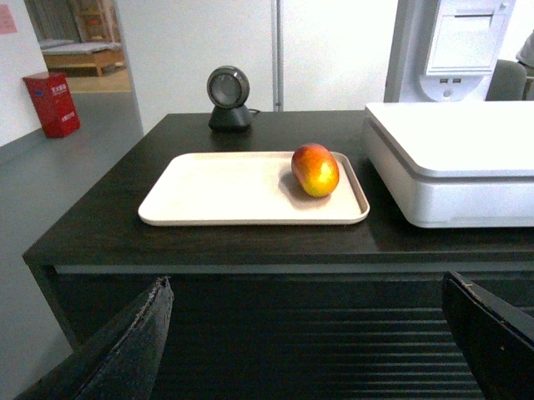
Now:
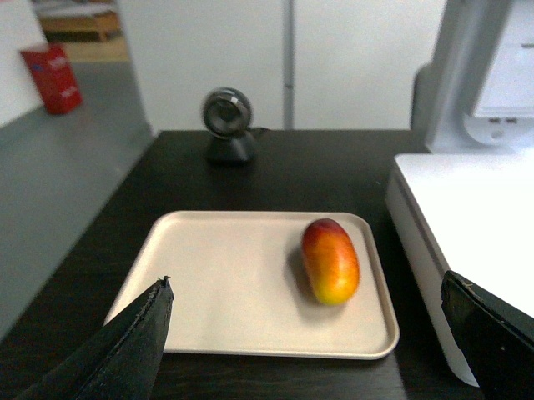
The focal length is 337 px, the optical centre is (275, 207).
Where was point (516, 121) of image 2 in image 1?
[460, 80]
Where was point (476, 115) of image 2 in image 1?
[427, 73]
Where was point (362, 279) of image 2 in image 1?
[342, 186]
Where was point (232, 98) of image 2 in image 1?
[232, 72]
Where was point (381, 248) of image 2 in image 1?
[357, 171]
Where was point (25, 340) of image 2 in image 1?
[71, 225]
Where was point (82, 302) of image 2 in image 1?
[114, 205]
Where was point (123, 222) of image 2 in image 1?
[142, 163]
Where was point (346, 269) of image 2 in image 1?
[328, 166]
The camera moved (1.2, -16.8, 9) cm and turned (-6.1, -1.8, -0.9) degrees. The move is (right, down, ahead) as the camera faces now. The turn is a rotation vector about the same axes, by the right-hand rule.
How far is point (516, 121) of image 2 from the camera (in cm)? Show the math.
Same point in image 1: (460, 80)
Lens distortion: small
Corrected for the turn = (460, 80) rotated by (6.1, 1.8, 0.9) degrees = (486, 38)
Disparity in y = 38 - 121 = -83 px
Pixels from centre = 38 - 207 = -169 px
Depth = (focal length * move down - pixels from centre * move ahead) / disparity = (337 * (-16.8) - (-169) * 9) / (-83) = (-5661.6 - (-1521)) / (-83) = -4140.6 / (-83) = 49.9 cm
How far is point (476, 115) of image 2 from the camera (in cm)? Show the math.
Same point in image 1: (427, 73)
Lens distortion: small
Corrected for the turn = (427, 73) rotated by (6.1, 1.8, 0.9) degrees = (451, 30)
Disparity in y = 30 - 115 = -85 px
Pixels from centre = 30 - 207 = -177 px
Depth = (focal length * move down - pixels from centre * move ahead) / disparity = (337 * (-16.8) - (-177) * 9) / (-85) = (-5661.6 - (-1593)) / (-85) = -4068.6 / (-85) = 47.9 cm
